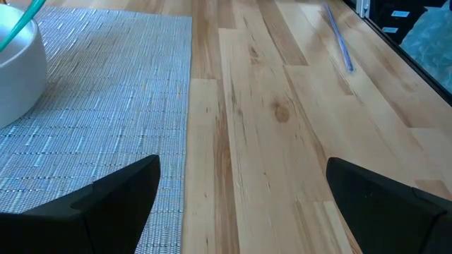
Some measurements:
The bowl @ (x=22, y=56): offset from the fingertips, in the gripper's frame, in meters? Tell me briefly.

Move the gripper 0.172m to the left, 0.048m up and 0.090m forward.

